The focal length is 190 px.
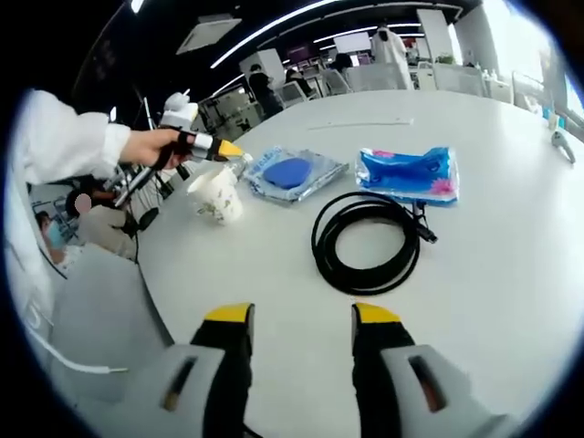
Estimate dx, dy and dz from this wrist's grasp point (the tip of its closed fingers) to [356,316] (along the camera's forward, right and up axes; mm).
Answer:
(-38, 18, 5)

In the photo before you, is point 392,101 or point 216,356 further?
point 392,101

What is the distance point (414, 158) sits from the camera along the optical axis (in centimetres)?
24.7

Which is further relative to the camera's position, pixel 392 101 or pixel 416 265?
pixel 392 101

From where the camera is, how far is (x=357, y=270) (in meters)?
0.16

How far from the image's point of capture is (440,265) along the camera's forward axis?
0.14 m

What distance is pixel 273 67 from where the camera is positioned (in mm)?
3761

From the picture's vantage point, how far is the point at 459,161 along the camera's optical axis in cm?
21.5

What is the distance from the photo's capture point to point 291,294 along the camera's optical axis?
173 millimetres

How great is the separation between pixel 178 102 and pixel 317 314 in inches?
15.77

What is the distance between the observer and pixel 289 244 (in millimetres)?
222

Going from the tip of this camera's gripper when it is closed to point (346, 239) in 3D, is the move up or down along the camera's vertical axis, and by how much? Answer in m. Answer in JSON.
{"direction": "up", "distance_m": 0.036}

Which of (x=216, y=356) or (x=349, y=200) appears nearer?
(x=216, y=356)

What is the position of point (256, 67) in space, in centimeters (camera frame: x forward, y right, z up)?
(261.4, -79.1, 281.8)

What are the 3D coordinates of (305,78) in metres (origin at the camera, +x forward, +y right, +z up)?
(2.723, 0.093, 2.563)

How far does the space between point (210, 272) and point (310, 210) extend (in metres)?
0.16

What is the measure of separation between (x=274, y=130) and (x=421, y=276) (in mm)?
701

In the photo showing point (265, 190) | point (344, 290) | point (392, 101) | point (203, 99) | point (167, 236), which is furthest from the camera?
point (203, 99)

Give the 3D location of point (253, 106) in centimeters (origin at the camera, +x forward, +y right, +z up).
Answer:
(354.3, -101.7, 250.8)

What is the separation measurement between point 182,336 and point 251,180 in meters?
0.30

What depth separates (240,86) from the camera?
416.9 centimetres

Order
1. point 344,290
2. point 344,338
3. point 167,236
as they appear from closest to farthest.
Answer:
point 344,338, point 344,290, point 167,236

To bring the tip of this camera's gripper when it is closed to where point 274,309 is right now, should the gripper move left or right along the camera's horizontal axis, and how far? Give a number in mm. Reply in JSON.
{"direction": "left", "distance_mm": 36}

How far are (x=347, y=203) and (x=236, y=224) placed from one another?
171 mm

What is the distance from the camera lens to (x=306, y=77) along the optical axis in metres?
2.75

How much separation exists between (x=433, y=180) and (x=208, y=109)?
19.395 feet

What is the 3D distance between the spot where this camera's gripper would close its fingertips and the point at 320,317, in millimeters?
33
